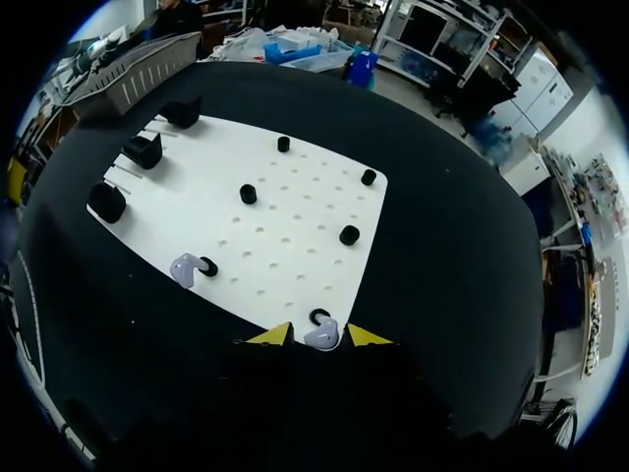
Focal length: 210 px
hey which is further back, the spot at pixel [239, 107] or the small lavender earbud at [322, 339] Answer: spot at pixel [239, 107]
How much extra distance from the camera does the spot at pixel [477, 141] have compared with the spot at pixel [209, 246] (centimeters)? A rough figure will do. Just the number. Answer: 167
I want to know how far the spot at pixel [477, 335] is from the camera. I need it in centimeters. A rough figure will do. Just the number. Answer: 15
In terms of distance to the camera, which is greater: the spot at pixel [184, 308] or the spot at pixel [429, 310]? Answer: spot at pixel [429, 310]
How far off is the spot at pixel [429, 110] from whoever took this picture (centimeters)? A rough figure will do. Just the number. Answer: 177
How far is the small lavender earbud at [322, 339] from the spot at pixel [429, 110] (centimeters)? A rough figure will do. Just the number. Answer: 267
